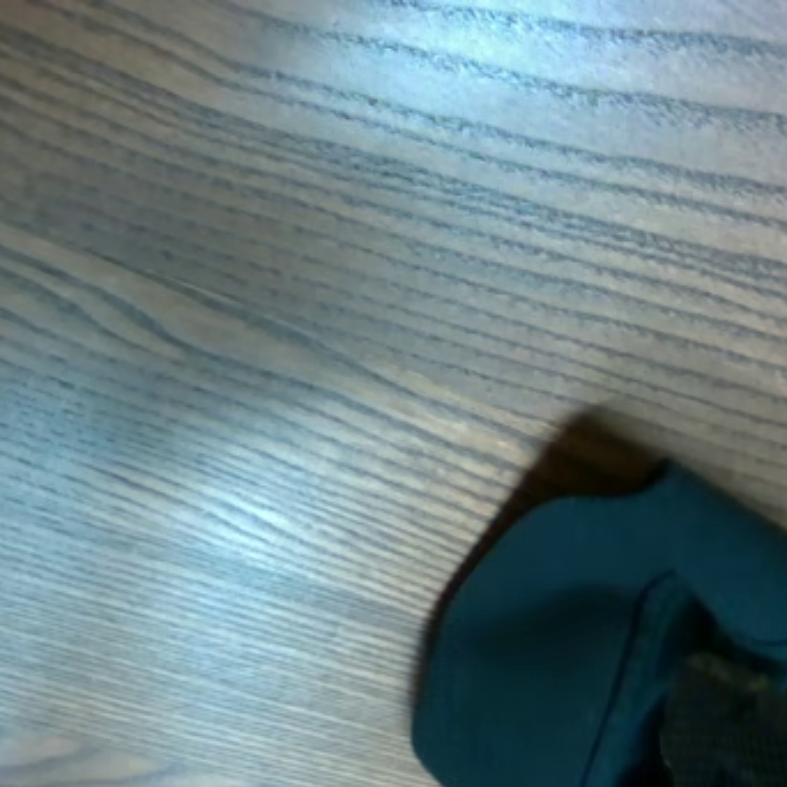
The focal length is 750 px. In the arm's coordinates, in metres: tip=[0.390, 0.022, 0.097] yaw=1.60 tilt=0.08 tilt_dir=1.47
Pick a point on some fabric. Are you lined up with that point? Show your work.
Fabric: pixel (627, 583)
Where the gripper would land: (280, 362)
Gap right in the image ~ 0.101 m
Gap up in the image ~ -0.070 m
Image right, in the arm's axes = (cos(yaw), sin(yaw)) = (cos(1.60), sin(1.60)) = (-0.029, 1.000)
Image up, in the arm's axes = (-sin(yaw), cos(yaw)) = (-1.000, -0.029)
Move = gap right * image right + gap up * image up = 0.101 * (-0.029, 1.000) + (-0.070) * (-1.000, -0.029) = (0.067, 0.103) m
Target = tip + move = (0.390, 0.022) + (0.067, 0.103) = (0.457, 0.125) m
Distance to move = sqrt(0.067**2 + 0.103**2) = 0.123 m
Lined up (within 0.02 m)? 0.123 >= 0.02, so no
